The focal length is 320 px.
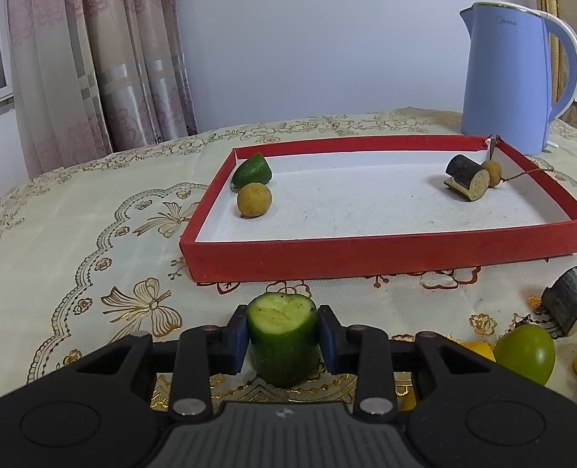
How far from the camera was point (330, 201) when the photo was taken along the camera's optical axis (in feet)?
0.936

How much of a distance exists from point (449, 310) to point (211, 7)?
4.144 ft

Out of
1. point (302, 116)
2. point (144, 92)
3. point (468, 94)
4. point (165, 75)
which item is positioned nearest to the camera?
point (468, 94)

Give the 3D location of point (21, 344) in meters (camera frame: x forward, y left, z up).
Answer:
(0.167, 0.203, -0.083)

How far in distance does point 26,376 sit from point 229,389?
0.149 metres

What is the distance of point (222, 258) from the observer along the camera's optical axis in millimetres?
197

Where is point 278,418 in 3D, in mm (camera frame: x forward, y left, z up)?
(56, 2, -37)

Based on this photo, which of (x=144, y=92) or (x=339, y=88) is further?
(x=339, y=88)

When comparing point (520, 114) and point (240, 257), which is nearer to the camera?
point (240, 257)

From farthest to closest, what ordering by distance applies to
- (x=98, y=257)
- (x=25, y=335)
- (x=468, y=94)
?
(x=468, y=94), (x=98, y=257), (x=25, y=335)

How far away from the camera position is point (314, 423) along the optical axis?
0.181 feet

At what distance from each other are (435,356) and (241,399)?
9.8cm

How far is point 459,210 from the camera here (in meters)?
0.256

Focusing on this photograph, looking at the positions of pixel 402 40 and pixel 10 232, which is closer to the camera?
pixel 10 232

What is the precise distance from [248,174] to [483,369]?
276mm

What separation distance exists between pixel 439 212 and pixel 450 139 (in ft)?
0.427

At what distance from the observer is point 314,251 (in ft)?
0.621

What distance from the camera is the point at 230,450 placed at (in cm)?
4.7

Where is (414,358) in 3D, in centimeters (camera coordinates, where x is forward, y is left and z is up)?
(8.9, -4.0, -3.9)

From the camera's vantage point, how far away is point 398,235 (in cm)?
18.0

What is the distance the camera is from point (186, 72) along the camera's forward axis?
113.0cm

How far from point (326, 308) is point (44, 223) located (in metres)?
0.395

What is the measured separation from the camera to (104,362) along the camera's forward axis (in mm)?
79
